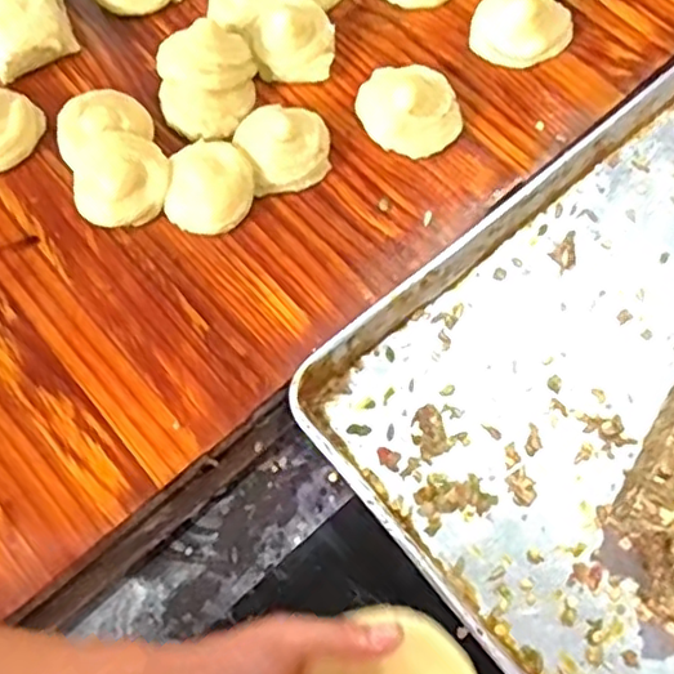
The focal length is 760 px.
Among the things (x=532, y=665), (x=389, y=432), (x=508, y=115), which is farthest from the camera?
(x=508, y=115)

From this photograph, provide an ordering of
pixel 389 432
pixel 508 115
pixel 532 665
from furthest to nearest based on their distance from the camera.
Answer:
pixel 508 115 > pixel 389 432 > pixel 532 665

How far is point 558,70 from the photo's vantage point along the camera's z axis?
66.5 centimetres

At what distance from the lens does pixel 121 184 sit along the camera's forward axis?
0.61 metres

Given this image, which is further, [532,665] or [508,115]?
[508,115]

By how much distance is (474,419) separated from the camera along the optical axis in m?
0.60

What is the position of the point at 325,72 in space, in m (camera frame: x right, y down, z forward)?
(-0.010, -0.238, 0.673)

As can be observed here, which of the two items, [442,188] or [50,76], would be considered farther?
[50,76]

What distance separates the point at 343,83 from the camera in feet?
2.21

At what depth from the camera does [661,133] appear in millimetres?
671

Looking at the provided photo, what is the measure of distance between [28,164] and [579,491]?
536mm

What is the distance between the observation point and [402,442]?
590mm

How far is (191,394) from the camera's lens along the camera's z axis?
0.58 meters

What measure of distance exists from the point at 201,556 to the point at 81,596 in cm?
9.1

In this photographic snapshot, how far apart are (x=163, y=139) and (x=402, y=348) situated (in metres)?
0.28

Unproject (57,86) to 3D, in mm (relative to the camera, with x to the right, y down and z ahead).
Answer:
(-258, -231, 687)

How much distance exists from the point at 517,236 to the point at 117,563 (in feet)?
1.36

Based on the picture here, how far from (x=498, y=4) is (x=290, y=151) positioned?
0.24 m

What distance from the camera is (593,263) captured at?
0.64 metres

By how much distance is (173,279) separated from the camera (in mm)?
619

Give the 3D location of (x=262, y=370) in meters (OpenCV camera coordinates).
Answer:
(-0.058, 0.026, 0.585)

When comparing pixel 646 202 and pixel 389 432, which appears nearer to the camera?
pixel 389 432
